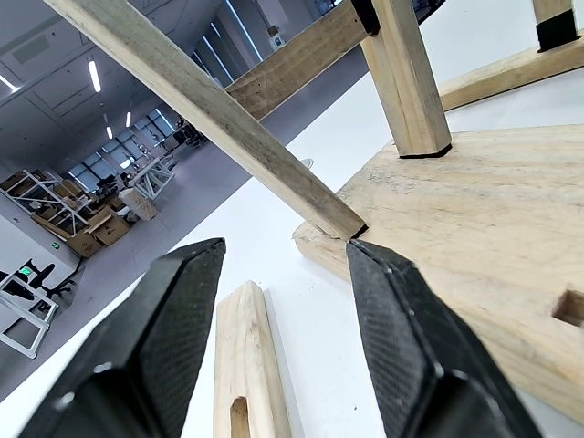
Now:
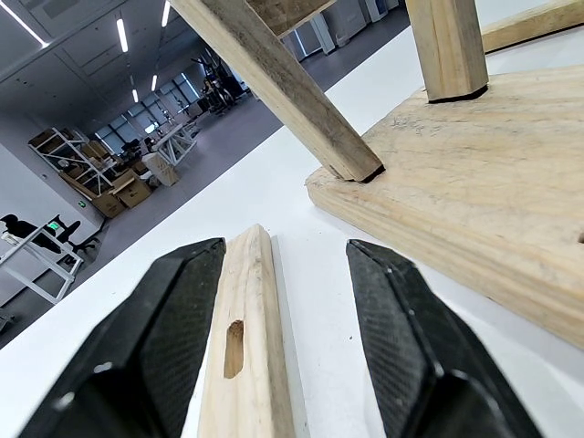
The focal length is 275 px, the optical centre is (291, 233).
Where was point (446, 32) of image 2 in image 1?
[410, 101]
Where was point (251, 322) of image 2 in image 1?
[254, 400]
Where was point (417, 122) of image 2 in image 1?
[391, 178]
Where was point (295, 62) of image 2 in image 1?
[278, 144]
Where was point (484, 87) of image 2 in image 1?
[449, 145]
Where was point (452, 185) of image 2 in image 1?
[432, 250]
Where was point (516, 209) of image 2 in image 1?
[493, 279]
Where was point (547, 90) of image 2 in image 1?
[506, 152]
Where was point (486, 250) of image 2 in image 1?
[472, 322]
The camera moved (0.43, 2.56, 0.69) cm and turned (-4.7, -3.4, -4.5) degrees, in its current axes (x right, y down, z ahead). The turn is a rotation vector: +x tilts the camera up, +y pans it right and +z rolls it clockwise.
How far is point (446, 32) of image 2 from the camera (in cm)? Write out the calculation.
Same point in image 1: (410, 101)
Lens distortion: small
With the camera's turn undone = (410, 101) rotated by (4.7, 3.4, 4.5) degrees = (448, 79)
Parallax in y = 79 - 32 = 47 px
Pixels from centre = 79 - 233 = -154 px
Depth = (focal length · move down - pixels from centre · move ahead) / parallax = (275 · 2.56 - (-154) · 0.69) / 47 = (704 - (-106.26)) / 47 = 810.26 / 47 = 17.2 cm
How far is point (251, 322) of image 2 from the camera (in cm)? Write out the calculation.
Same point in image 1: (254, 400)
Lens distortion: small
With the camera's turn undone = (254, 400) rotated by (4.7, 3.4, 4.5) degrees = (260, 367)
Parallax in y = 367 - 322 = 45 px
Pixels from centre = 367 - 233 = 134 px
Depth = (focal length · move down - pixels from centre · move ahead) / parallax = (275 · 2.56 - 134 · 0.69) / 45 = (704 - 92.46) / 45 = 611.54 / 45 = 13.6 cm
